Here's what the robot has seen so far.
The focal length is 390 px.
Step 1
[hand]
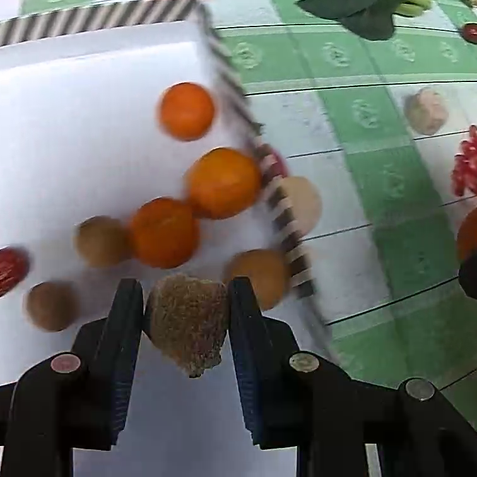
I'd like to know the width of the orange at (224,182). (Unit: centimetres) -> About 3.5 centimeters.
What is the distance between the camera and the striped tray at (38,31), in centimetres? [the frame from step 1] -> About 20.6 centimeters.
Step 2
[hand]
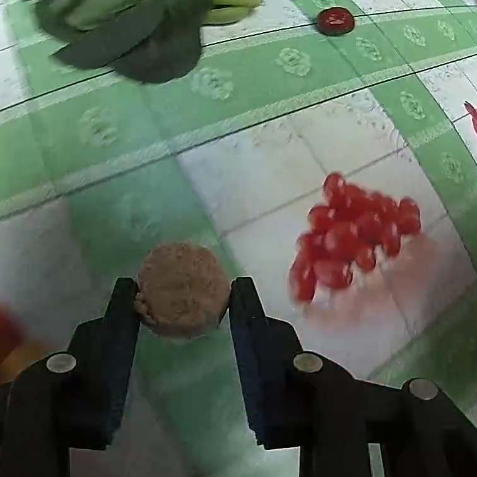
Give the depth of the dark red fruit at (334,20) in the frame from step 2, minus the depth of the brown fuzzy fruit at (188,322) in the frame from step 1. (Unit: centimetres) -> 12.5 centimeters.
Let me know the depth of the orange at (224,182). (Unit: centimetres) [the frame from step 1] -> About 17.5 centimeters.
